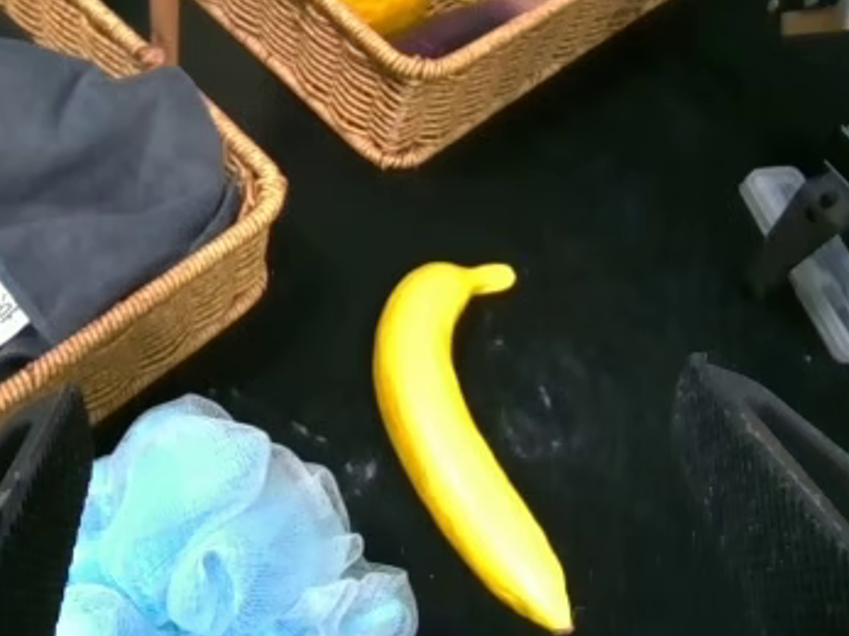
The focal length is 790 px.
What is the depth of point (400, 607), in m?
0.26
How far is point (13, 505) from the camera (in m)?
0.09
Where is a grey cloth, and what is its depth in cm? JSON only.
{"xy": [79, 194], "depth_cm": 33.9}
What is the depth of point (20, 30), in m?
0.36
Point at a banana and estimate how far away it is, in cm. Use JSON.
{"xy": [483, 514], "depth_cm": 33.2}
